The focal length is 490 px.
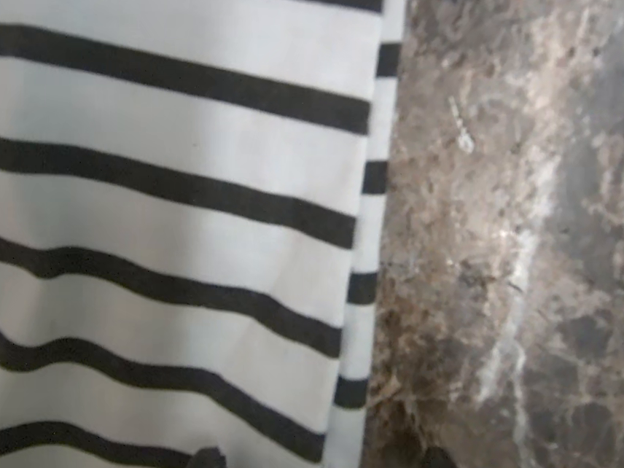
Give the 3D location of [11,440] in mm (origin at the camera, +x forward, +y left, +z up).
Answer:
(104, 61, -39)

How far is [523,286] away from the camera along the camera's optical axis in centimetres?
9.3

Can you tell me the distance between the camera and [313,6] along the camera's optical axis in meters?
0.08

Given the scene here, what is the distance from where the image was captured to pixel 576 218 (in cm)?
8.9

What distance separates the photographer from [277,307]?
0.09 meters

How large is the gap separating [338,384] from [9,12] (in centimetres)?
8.4

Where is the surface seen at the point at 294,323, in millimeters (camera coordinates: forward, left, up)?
(92, 3, -15)

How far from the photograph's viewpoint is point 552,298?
0.09 metres

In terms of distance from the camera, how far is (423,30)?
0.08 meters

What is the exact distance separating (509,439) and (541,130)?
0.06m

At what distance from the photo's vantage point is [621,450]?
0.331ft

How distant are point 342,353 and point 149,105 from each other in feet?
0.18

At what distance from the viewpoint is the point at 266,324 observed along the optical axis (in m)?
0.09

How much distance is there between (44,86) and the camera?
0.273ft

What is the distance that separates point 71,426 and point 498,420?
8.6cm

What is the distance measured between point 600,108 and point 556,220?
2.0 centimetres

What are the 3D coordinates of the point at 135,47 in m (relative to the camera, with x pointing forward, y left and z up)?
(0.080, 0.029, 0.029)

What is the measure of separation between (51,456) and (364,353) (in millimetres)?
67
